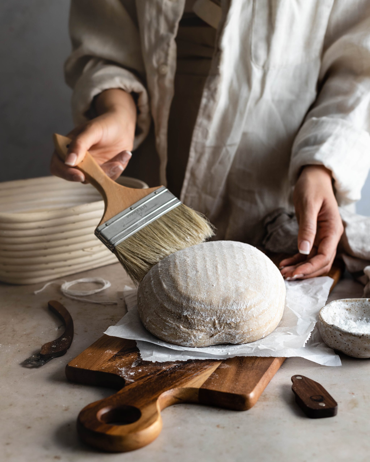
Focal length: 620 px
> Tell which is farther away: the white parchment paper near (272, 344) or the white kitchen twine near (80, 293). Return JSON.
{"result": "white kitchen twine"}
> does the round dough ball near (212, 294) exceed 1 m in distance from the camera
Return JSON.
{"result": false}
